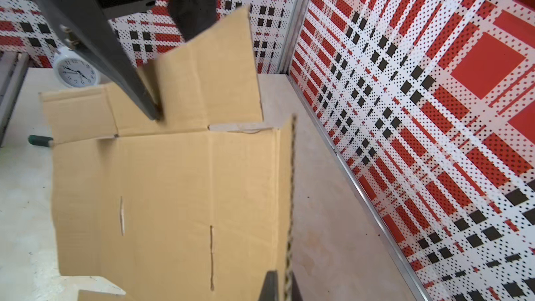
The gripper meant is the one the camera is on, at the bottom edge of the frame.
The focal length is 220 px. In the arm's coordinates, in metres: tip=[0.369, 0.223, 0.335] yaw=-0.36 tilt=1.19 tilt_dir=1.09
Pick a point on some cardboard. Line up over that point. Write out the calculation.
Cardboard: at (172, 196)
Where the gripper would land: (273, 287)
Gap right in the image ≈ -0.060 m
Gap up in the image ≈ 0.064 m
Image right, in the arm's axes = (cos(yaw), sin(yaw)) = (cos(-0.36), sin(-0.36)) = (0.936, -0.352)
Image up, in the arm's axes = (-sin(yaw), cos(yaw)) = (0.352, 0.936)
Move = gap right * image right + gap up * image up = -0.060 * (0.936, -0.352) + 0.064 * (0.352, 0.936) = (-0.034, 0.081) m
Target = tip + move = (0.369, 0.223) + (-0.034, 0.081) = (0.335, 0.304) m
Length of the move = sqrt((-0.034)^2 + 0.081^2) = 0.088 m
Already lined up (within 0.02 m)? 0.088 >= 0.02, so no
